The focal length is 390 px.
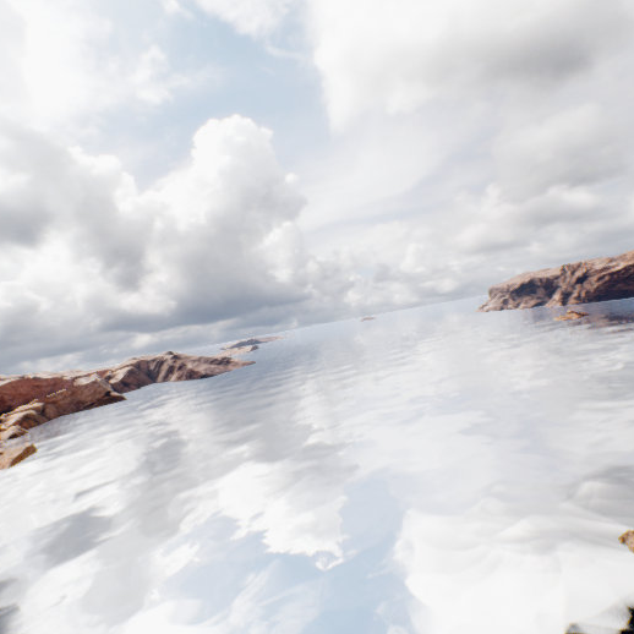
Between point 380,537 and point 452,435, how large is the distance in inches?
709

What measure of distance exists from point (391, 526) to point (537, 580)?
27.8 ft

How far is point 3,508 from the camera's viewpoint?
3951 cm

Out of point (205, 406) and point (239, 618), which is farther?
point (205, 406)

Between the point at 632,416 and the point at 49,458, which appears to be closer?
the point at 632,416

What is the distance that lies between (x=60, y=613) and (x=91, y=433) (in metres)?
56.6

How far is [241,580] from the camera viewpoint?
71.8 ft

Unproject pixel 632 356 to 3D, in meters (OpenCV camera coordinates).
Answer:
(44.29, 5.88, 58.03)

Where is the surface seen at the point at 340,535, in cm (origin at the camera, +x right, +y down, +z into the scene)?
(144, 1406, 2491)

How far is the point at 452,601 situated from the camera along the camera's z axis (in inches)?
718

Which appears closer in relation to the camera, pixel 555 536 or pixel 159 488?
pixel 555 536

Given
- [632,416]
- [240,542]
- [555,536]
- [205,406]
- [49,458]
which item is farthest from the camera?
[205,406]

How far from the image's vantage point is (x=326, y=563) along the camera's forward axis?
2230cm

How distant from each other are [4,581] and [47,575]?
3218mm

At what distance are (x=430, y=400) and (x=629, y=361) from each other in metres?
27.8

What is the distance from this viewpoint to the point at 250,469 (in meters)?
39.0

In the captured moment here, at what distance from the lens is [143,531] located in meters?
29.4

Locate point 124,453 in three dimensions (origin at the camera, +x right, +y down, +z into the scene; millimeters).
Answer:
(-27131, 19327, 53003)

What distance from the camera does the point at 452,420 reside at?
43.6 meters

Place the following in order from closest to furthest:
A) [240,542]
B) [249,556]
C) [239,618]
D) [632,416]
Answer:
1. [239,618]
2. [249,556]
3. [240,542]
4. [632,416]

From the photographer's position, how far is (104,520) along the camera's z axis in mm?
32539

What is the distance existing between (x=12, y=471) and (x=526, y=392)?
70652 millimetres

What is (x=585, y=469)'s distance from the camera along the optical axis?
93.0 ft
